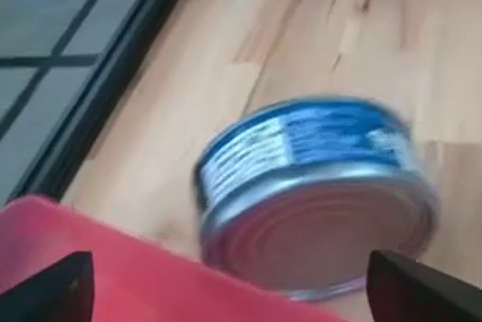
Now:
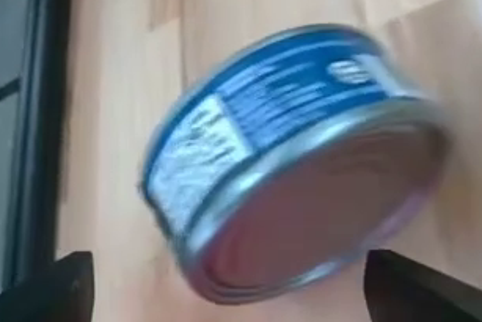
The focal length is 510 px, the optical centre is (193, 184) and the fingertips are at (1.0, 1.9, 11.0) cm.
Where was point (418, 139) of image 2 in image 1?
[415, 215]
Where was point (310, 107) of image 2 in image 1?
[347, 150]
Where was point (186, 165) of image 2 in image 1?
[238, 159]
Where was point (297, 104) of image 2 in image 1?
[339, 143]
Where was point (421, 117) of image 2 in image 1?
[423, 197]
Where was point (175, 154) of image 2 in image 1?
[233, 149]
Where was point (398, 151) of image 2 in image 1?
[398, 217]
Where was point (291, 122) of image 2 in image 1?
[331, 154]
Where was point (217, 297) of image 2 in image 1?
[221, 271]
